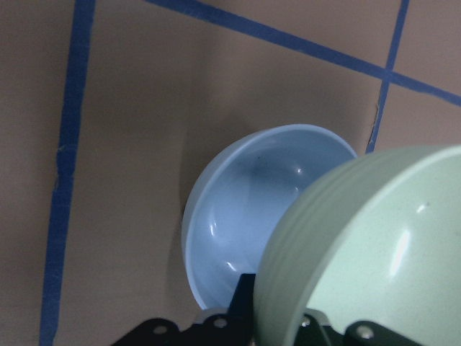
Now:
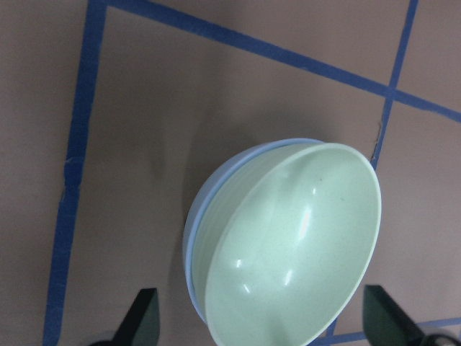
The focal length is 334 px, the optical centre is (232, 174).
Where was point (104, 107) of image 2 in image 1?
[97, 92]
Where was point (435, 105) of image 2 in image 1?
[431, 88]
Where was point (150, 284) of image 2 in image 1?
[148, 273]
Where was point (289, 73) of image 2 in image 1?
[286, 56]
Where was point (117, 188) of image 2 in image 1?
[112, 176]
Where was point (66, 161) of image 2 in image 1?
[59, 148]
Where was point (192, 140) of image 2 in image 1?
[188, 125]
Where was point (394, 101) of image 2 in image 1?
[391, 84]
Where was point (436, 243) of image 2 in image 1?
hidden
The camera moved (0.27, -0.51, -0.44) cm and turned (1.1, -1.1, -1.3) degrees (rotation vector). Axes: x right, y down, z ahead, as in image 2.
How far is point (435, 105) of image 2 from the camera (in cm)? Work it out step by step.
Match in image 1: (431, 88)
Lens distortion: small
Corrected for the turn = (431, 88) rotated by (-1.1, 1.1, 1.3) degrees = (441, 98)
Parallax in y = 98 - 105 = -7 px, too small to triangulate
Depth by eye ≈ 32.3 cm
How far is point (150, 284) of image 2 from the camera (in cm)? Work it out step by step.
Match in image 1: (148, 273)
Lens distortion: small
Corrected for the turn = (148, 273) rotated by (-1.1, 1.1, 1.3) degrees = (152, 278)
Parallax in y = 278 - 284 = -6 px, too small to triangulate
Depth by eye ≈ 23.4 cm
